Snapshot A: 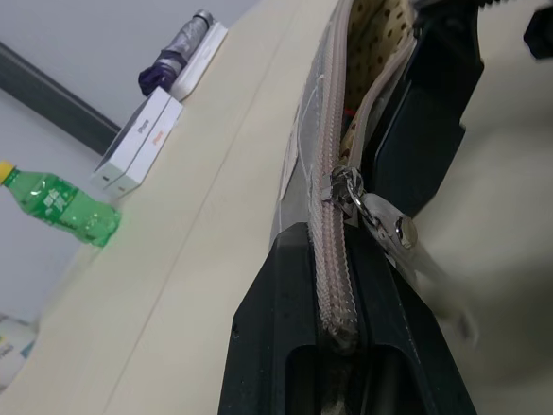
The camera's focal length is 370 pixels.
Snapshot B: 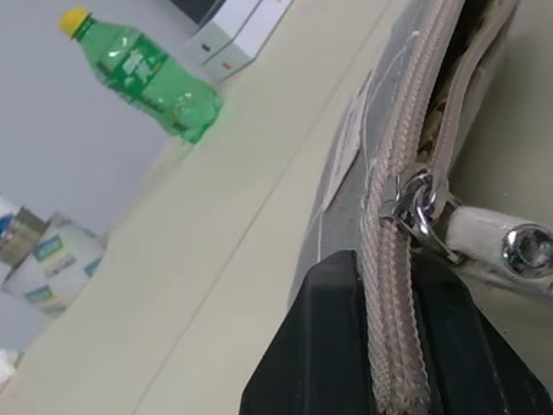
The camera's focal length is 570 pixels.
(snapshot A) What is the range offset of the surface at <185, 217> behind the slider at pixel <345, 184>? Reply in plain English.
The gap is 27.3 cm.
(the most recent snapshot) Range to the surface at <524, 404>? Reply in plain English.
It's roughly 5.8 cm from the lens.
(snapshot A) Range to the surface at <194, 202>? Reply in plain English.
I'd estimate 35.8 cm.
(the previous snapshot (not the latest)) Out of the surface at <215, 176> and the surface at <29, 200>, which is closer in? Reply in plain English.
I'd say the surface at <215, 176>.
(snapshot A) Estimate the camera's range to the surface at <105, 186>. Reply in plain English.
Roughly 56.3 cm from the viewpoint.
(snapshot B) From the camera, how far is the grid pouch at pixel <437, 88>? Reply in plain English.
Estimated at 9.8 cm.
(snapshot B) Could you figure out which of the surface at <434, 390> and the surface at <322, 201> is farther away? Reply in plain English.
The surface at <322, 201>, I'd say.
